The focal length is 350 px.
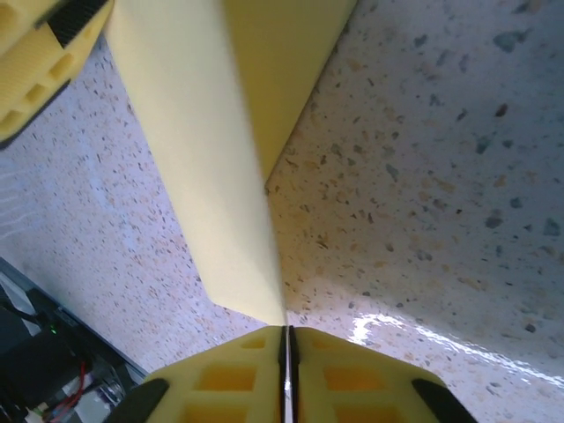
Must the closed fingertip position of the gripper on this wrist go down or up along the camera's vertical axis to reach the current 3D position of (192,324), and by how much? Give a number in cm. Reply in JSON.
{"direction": "down", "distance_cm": 2.5}

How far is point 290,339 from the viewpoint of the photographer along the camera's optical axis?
0.272 ft

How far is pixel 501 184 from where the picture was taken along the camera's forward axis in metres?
0.068

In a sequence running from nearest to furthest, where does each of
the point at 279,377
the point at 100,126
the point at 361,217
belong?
the point at 279,377
the point at 361,217
the point at 100,126

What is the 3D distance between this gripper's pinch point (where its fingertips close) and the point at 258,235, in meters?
0.038

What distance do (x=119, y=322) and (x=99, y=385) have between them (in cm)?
16.4

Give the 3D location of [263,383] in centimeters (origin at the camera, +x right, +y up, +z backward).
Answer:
(-0.3, -3.0, -6.1)

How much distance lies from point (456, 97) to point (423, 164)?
15 millimetres

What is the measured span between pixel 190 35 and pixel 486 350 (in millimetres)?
114

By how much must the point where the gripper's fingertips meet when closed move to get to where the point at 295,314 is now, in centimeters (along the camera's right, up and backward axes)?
(0.3, -0.2, -3.4)

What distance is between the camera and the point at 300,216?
0.343 ft

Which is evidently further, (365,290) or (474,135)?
(365,290)

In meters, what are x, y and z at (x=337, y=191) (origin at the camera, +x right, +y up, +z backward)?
(0.015, 0.006, -0.093)

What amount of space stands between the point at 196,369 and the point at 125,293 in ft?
0.613

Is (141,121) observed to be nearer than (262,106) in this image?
No

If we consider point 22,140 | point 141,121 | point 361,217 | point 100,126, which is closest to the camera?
point 361,217

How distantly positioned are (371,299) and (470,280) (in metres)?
0.029

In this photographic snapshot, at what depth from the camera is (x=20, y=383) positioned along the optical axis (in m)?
0.317

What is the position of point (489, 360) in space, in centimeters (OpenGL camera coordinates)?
(5.3, -3.7, -8.7)

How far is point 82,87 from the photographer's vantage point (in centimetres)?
14.8

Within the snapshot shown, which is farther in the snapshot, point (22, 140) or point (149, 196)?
point (22, 140)

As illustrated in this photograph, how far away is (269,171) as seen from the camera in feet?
0.341

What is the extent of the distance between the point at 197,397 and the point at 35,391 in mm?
369

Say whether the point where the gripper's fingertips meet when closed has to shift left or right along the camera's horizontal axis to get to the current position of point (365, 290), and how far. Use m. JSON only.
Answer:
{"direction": "right", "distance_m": 0.023}

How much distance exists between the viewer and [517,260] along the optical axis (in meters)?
0.073

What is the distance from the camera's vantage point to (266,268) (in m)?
0.123

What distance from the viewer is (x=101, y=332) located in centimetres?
31.8
